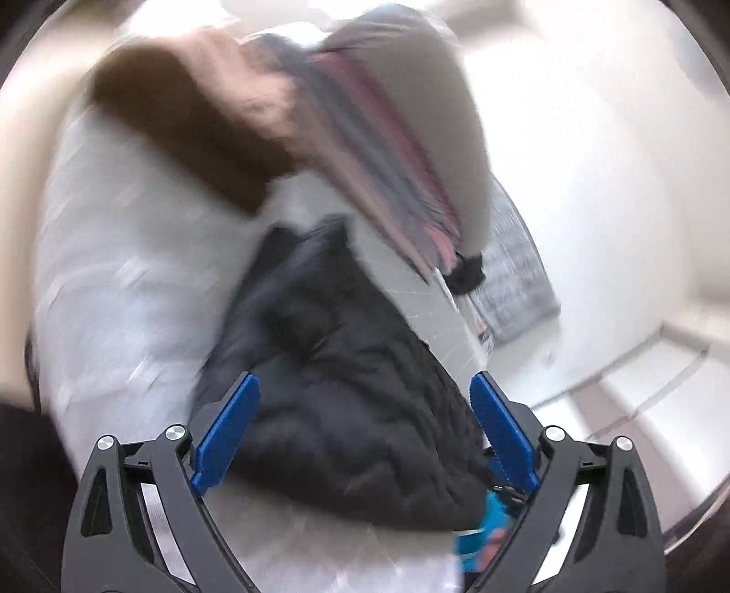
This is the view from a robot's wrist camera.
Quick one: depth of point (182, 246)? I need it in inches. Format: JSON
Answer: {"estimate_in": 7.8}
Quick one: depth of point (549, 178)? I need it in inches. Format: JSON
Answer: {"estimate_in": 69.7}
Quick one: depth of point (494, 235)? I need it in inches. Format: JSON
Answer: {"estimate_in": 79.2}
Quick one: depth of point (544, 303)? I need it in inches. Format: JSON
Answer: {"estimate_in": 74.1}
